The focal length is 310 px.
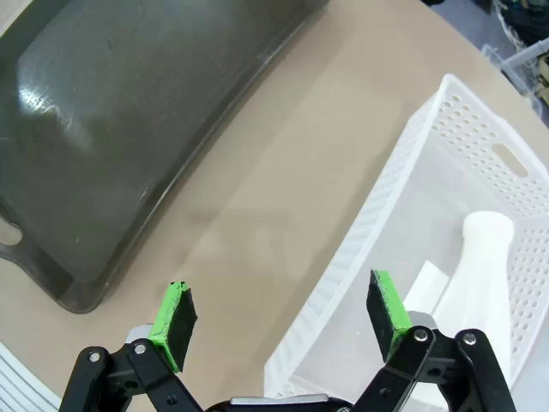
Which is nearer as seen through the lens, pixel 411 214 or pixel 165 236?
pixel 165 236

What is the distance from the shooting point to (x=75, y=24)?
0.766 ft

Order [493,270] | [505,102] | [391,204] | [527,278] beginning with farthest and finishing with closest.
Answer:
[505,102] > [527,278] > [493,270] > [391,204]

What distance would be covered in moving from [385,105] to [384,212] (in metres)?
0.142

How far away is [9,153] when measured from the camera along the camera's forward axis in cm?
21.7

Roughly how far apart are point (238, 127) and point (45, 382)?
0.308 m

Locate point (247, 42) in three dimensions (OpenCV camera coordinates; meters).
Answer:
(-0.025, -0.157, 0.256)

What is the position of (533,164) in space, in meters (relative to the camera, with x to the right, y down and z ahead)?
(0.239, -0.046, 0.215)

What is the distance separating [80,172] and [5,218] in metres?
0.097

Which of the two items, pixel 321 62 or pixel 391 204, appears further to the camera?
pixel 321 62

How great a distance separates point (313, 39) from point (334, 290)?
235mm

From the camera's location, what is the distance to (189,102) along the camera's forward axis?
24.5 centimetres

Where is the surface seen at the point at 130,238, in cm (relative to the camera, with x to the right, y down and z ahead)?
(-11.5, 1.9, 23.1)

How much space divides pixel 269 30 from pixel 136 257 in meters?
0.236

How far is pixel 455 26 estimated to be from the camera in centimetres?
124.9

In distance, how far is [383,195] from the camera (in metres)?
0.213

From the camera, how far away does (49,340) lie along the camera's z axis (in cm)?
21.5

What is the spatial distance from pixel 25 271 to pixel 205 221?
0.537 feet

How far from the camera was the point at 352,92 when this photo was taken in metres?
0.272

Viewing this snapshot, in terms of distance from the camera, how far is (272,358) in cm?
23.1

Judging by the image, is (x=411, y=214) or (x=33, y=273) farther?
(x=411, y=214)

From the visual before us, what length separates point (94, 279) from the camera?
0.222m

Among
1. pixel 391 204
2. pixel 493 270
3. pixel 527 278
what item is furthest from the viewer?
pixel 527 278
